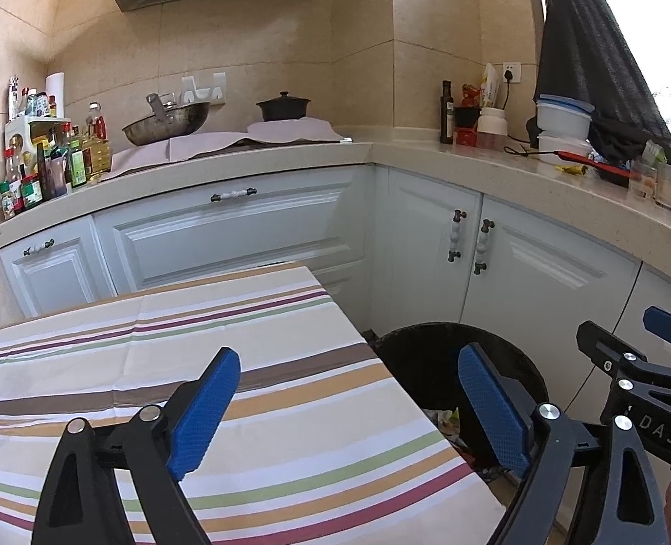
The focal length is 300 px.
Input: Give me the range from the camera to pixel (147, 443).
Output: About 5.3cm
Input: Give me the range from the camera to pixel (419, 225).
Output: About 73.0cm
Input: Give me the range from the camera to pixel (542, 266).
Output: About 43.3cm
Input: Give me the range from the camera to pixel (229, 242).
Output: About 76.0cm
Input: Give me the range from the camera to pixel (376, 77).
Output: About 87.7cm
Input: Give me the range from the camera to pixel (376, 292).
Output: About 102.4cm
